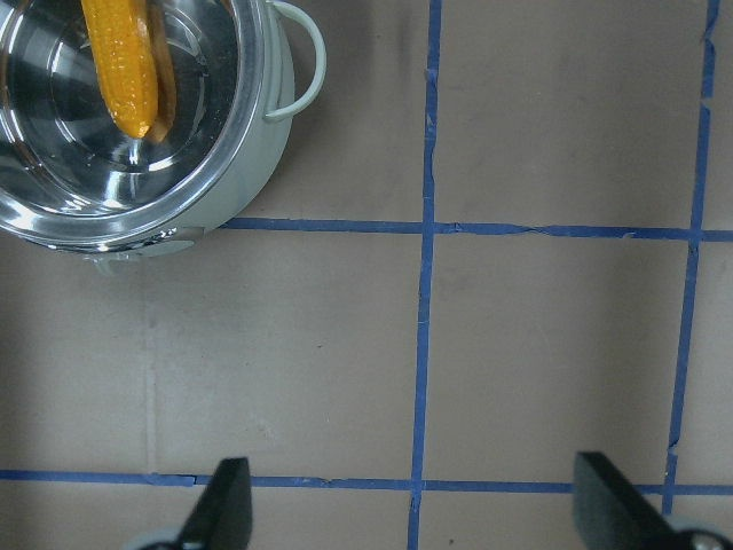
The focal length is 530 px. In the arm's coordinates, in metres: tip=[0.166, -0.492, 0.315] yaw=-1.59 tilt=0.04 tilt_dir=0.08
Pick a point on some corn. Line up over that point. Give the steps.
Corn: at (116, 22)
Going straight down, the gripper lands at: (385, 322)
Offset right in the image ≈ -0.184 m
Offset up in the image ≈ 0.224 m
Image right, in the arm's axes = (cos(yaw), sin(yaw)) = (cos(-1.59), sin(-1.59)) = (-0.019, -1.000)
Image up, in the arm's axes = (-sin(yaw), cos(yaw)) = (1.000, -0.019)
Move = offset right × image right + offset up × image up = -0.184 × (-0.019, -1.000) + 0.224 × (1.000, -0.019) = (0.227, 0.180) m
New position = tip + move = (0.166, -0.492) + (0.227, 0.180) = (0.393, -0.312) m
Length of the move = √(0.227² + 0.180²) = 0.290 m
Lined up to begin with (within 0.02 m)? 0.290 ≥ 0.02, so no
